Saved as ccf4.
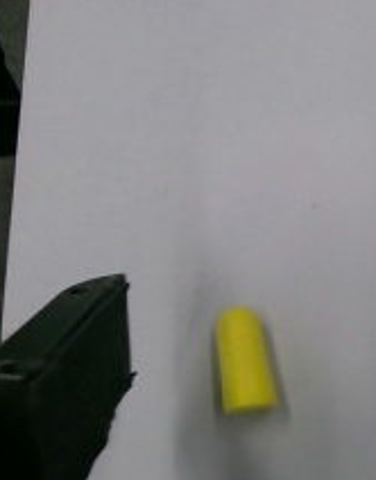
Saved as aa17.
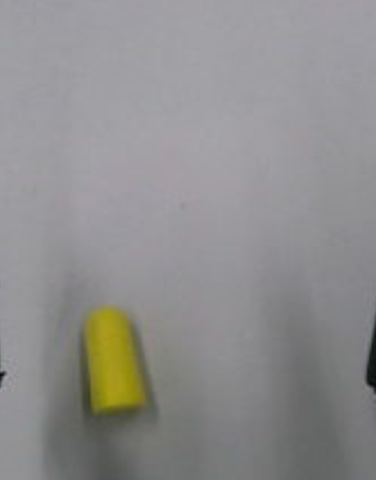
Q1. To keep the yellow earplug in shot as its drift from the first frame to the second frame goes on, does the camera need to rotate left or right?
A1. Left.

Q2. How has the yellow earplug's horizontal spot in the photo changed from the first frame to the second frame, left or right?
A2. Left.

